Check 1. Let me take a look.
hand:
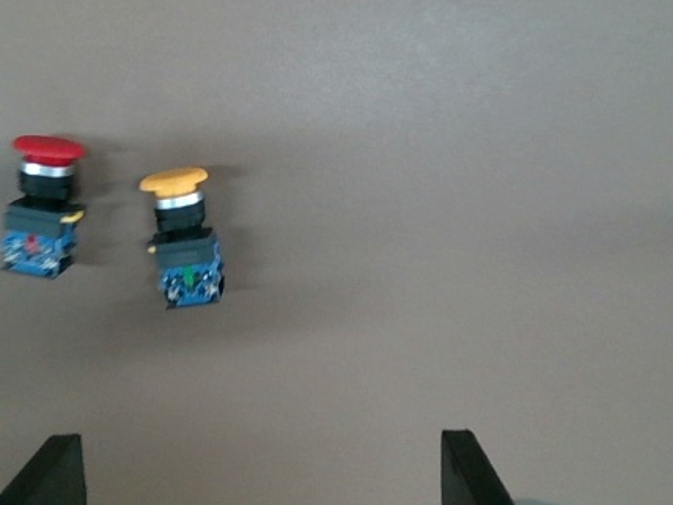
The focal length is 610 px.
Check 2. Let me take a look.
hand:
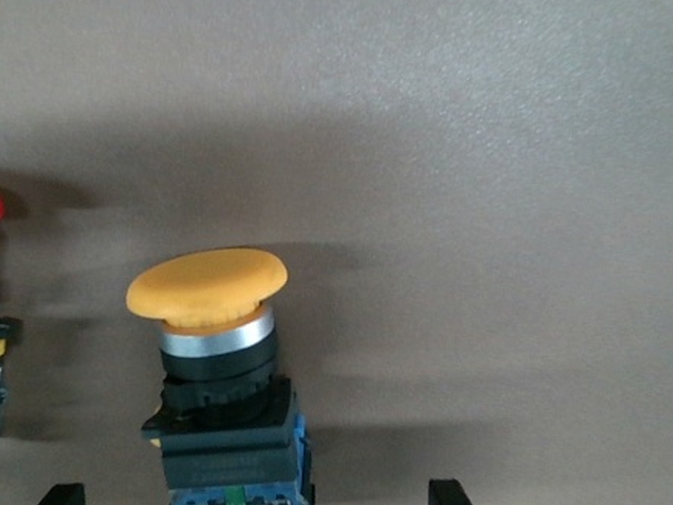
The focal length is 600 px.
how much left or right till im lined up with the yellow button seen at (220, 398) 0.3 in to the left.
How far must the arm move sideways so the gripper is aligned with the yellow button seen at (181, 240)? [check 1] 2.2 in to the left.
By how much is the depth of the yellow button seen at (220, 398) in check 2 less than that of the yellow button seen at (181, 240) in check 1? 8.2 in.
